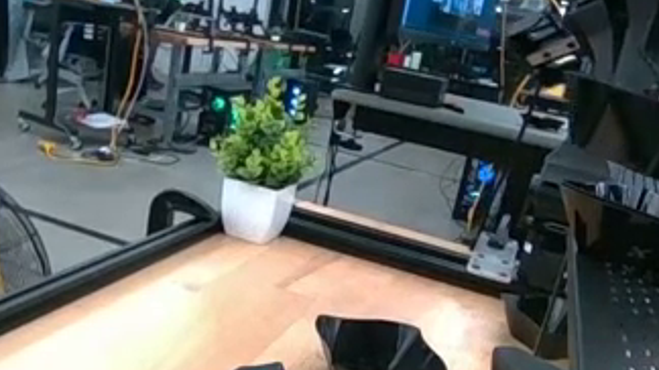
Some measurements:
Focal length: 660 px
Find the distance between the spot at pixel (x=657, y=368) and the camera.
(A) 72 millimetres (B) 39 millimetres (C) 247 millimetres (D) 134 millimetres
C
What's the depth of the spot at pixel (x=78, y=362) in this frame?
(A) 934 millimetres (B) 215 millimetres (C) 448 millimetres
C
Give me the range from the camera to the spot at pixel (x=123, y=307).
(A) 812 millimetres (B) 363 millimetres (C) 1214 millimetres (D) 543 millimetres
D
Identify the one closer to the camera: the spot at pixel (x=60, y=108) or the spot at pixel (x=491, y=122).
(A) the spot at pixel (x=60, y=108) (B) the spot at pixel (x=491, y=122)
B
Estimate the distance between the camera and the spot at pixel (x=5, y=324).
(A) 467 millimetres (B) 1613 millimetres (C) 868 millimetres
A
